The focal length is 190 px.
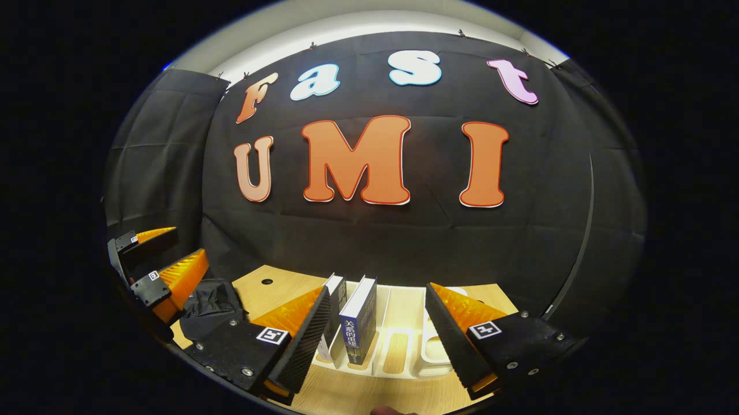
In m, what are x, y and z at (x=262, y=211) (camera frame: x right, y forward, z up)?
(-0.483, 0.723, 0.007)

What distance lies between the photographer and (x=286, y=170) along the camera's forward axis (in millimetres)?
637

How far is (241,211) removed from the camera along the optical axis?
2.491ft

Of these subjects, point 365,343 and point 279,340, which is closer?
point 279,340

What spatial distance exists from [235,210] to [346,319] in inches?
34.22

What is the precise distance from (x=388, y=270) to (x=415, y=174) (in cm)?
40.4

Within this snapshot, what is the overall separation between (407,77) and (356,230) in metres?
0.639

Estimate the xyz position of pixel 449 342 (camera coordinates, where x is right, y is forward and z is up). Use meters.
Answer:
(0.046, 0.078, -0.088)

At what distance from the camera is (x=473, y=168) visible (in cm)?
49.4

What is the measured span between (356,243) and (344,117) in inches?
19.65

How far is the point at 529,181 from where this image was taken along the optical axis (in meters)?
0.457

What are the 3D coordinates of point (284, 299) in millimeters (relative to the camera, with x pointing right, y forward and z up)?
(-323, 569, -367)

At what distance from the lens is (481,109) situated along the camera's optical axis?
16.98 inches

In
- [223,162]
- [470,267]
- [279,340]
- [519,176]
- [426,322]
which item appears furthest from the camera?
[223,162]

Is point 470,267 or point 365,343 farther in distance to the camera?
point 470,267

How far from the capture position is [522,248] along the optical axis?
0.528 meters

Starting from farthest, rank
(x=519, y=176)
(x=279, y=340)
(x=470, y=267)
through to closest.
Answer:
(x=470, y=267) > (x=519, y=176) > (x=279, y=340)

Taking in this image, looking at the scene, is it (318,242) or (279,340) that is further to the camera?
(318,242)

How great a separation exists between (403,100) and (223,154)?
913 millimetres

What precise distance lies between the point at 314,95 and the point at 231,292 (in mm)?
849

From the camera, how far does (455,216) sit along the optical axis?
55.2 centimetres

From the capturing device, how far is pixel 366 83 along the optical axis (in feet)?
1.602

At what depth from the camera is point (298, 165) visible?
62.2cm
